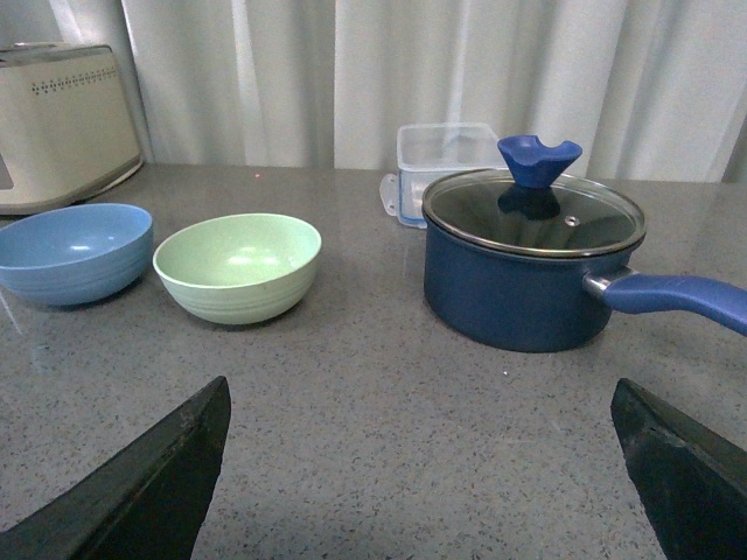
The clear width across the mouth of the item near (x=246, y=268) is 12.3 centimeters.
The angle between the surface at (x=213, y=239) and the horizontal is 72 degrees.
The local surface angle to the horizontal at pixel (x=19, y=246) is 64 degrees.
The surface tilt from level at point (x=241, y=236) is 71 degrees.
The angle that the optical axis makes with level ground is 30 degrees.
